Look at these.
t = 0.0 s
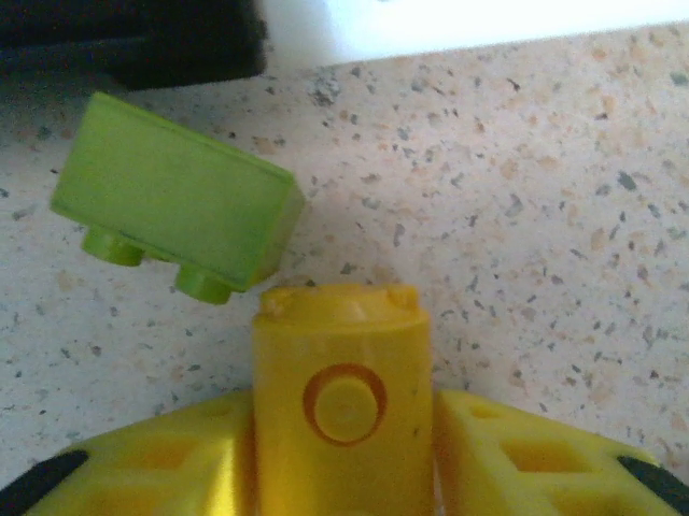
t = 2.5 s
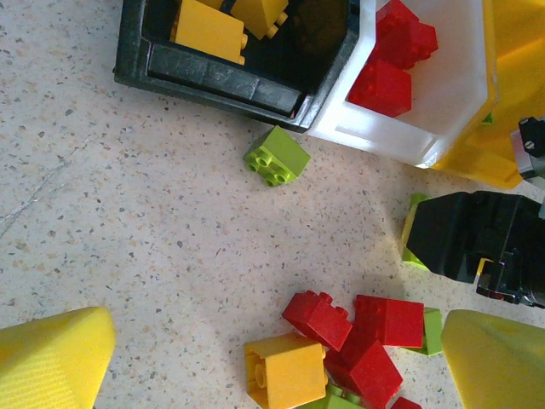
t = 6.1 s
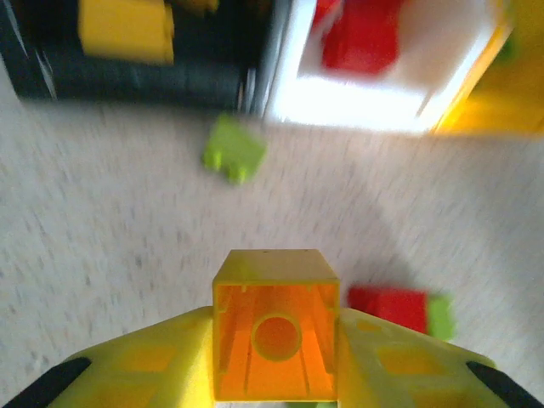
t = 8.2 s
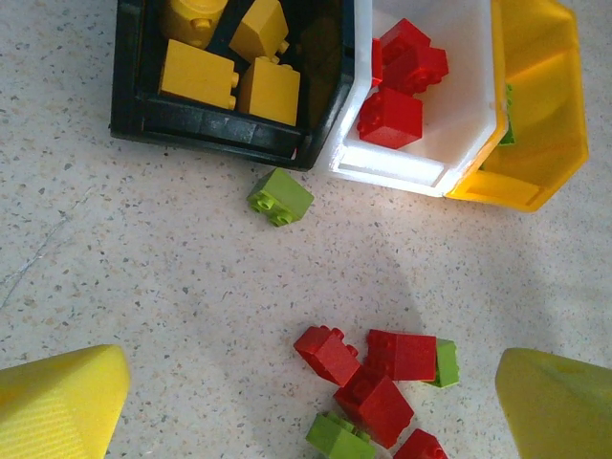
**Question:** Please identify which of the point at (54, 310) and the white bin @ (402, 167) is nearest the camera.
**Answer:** the point at (54, 310)

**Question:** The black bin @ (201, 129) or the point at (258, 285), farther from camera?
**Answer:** the point at (258, 285)

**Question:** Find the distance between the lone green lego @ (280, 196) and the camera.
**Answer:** 23.2 centimeters

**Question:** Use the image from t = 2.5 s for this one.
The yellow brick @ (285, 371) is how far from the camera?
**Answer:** 18.9 centimeters

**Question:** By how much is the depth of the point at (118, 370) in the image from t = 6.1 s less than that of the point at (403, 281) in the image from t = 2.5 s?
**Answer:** 22.2 centimeters

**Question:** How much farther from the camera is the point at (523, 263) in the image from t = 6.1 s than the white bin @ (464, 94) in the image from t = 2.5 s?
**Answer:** 4.7 centimeters

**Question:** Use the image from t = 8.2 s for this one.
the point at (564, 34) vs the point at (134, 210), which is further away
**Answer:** the point at (564, 34)

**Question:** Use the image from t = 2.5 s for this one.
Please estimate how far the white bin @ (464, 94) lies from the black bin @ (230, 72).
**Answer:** 17.7 centimeters

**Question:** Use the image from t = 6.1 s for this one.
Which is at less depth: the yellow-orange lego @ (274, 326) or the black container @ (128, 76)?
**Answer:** the yellow-orange lego

